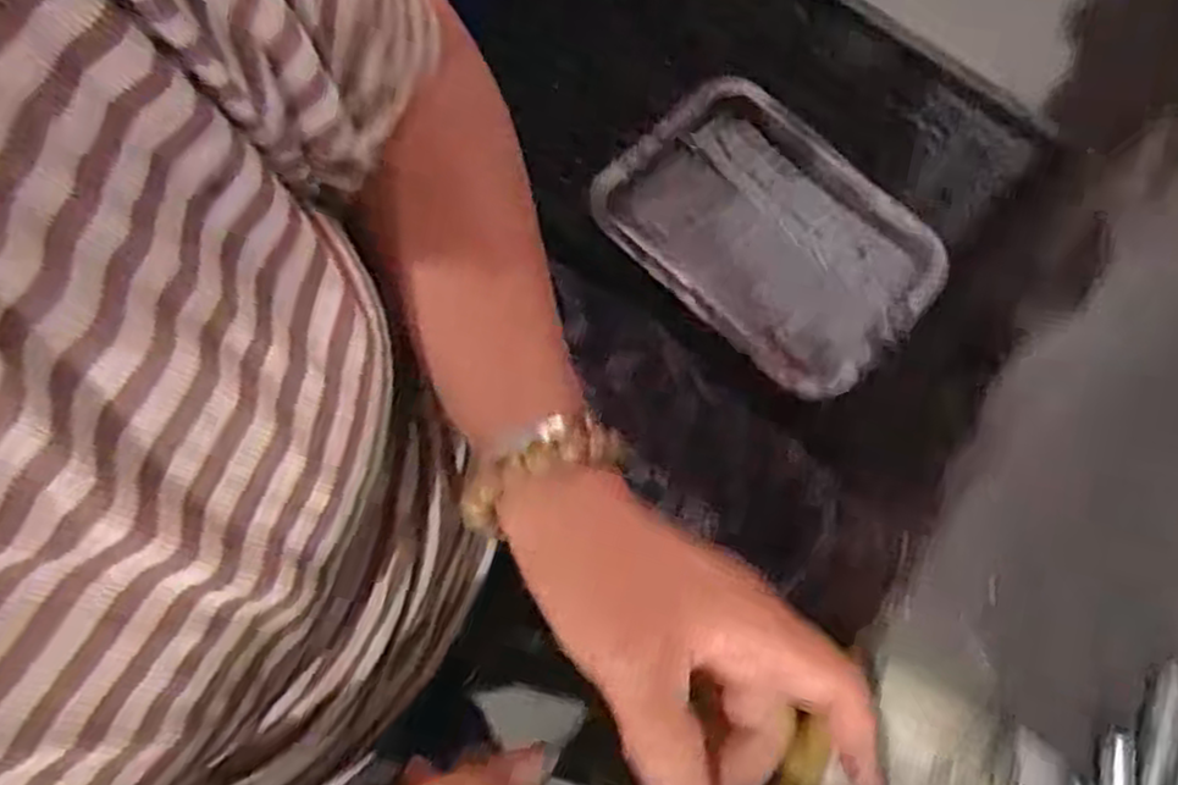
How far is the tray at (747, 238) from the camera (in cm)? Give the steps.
Endpoints: (642, 134), (896, 345)
Actual span: about 26.6 cm
Span in pixels = sqrt((896 - 642)^2 + (345 - 134)^2) = 330 px
Focal length: about 900 px
Distance = focal length * actual span / span in pixels = 900 * 26.6 / 330 = 72.5 cm
